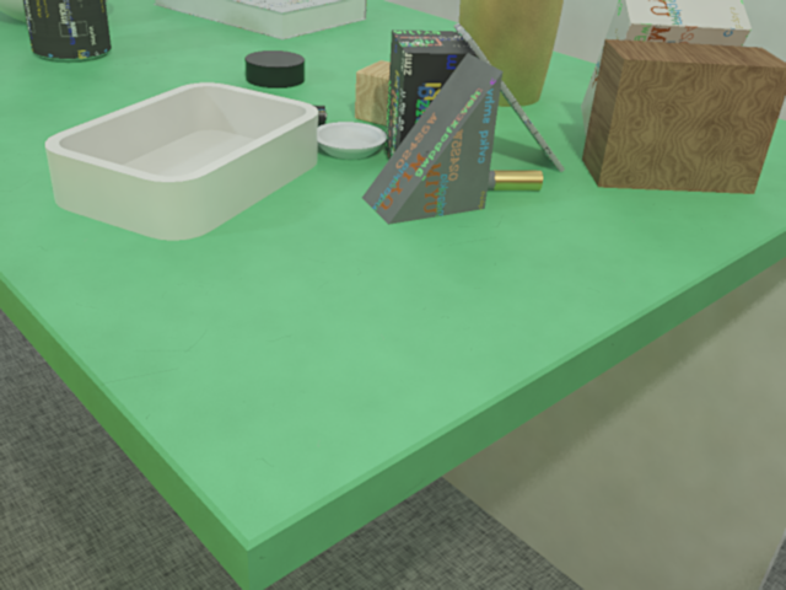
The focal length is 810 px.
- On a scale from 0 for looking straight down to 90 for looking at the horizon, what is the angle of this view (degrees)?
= 58
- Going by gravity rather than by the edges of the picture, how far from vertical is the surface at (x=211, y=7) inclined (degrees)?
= 0
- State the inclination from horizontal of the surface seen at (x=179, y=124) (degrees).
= 90
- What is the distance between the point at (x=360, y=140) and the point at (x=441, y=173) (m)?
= 0.136
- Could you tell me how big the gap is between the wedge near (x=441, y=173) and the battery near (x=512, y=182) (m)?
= 0.004
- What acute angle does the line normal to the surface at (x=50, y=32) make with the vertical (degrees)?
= 90
